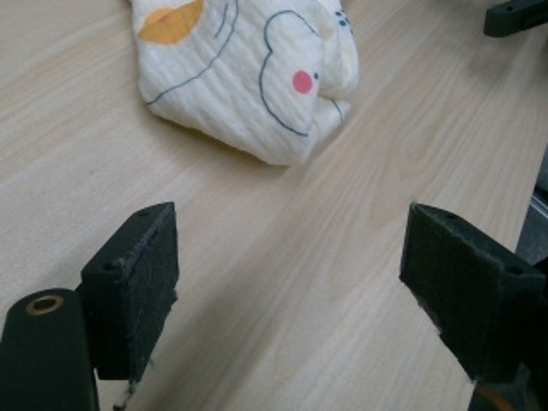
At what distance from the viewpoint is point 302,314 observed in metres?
0.143

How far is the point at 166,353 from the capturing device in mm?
121

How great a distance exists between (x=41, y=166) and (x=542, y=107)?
32.2 cm

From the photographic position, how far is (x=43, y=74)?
15.0cm

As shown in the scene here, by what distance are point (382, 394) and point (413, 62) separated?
203mm

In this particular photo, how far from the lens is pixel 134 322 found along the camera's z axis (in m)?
0.069

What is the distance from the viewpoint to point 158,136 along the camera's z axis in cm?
15.6

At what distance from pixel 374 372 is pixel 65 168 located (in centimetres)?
14.0

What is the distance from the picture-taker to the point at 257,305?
0.139 m

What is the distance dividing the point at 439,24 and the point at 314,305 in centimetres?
24.7

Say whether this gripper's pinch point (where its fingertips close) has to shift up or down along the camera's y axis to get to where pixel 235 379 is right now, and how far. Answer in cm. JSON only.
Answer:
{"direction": "down", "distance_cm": 5.1}

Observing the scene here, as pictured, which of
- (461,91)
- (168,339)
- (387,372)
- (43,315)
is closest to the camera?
(43,315)

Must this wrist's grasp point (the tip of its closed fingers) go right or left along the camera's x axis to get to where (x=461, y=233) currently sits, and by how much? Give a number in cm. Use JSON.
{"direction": "right", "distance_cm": 3.5}

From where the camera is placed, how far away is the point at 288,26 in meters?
0.140

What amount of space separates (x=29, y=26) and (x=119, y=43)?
0.037 m

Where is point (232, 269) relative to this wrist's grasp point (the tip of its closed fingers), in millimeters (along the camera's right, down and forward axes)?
(-21, 17, 28)

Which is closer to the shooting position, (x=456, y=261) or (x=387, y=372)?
(x=456, y=261)

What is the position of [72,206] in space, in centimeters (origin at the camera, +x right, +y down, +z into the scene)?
(-7.3, 0.0, 13.1)

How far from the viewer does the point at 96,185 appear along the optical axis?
0.450 ft

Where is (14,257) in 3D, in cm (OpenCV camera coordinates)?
(-8.5, 1.7, 11.7)

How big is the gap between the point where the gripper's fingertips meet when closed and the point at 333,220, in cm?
5.8

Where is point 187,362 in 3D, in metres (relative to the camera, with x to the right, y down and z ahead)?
(-0.029, 0.052, 0.122)

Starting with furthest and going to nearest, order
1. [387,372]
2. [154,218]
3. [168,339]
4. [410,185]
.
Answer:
[410,185]
[387,372]
[168,339]
[154,218]

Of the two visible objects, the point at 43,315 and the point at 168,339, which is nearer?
the point at 43,315

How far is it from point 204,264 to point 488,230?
0.501ft

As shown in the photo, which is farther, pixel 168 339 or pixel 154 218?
pixel 168 339

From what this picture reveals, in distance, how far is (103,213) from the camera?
0.134 m
